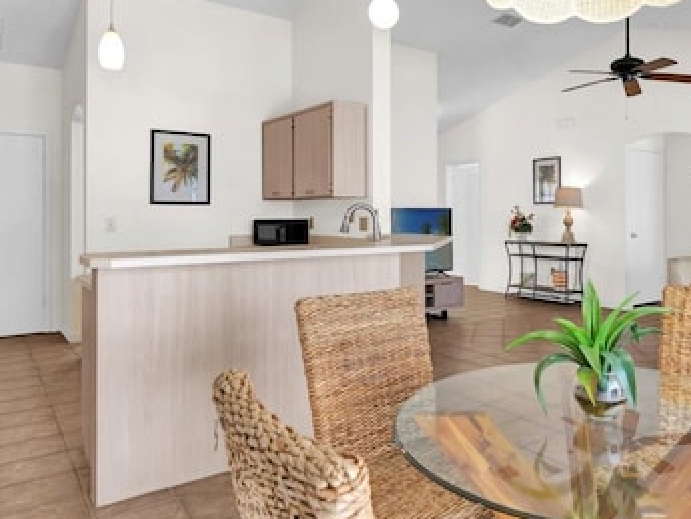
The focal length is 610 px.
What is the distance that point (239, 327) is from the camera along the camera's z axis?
296cm

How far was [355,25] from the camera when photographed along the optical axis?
15.1 ft

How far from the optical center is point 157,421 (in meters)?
2.85

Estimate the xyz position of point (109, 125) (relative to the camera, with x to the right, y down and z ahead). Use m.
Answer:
(-1.79, -1.06, 5.02)

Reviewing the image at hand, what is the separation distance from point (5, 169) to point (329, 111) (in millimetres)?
3434

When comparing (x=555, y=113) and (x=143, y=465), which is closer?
(x=143, y=465)

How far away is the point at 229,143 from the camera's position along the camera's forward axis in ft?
18.2

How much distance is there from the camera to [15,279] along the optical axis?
6.34 m

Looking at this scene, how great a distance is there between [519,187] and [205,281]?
6.11 meters

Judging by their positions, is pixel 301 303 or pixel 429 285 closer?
pixel 301 303

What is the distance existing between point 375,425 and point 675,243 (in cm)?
670

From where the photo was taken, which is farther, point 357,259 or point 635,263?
point 635,263

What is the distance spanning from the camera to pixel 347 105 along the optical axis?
457 centimetres

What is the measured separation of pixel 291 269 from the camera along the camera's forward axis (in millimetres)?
3041

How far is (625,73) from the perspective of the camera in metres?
3.97

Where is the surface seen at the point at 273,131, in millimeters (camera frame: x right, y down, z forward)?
(-610, -1151, 5496)

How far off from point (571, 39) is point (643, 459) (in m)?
6.24

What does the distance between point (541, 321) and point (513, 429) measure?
5.07m

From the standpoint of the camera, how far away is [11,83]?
6165 millimetres

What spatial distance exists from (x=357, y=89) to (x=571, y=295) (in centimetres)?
424

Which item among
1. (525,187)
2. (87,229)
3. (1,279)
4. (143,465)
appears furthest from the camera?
(525,187)

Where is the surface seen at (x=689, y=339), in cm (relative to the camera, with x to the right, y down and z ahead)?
(109, 26, 179)

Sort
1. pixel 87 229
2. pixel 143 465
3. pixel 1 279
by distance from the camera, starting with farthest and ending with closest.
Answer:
pixel 1 279 → pixel 87 229 → pixel 143 465
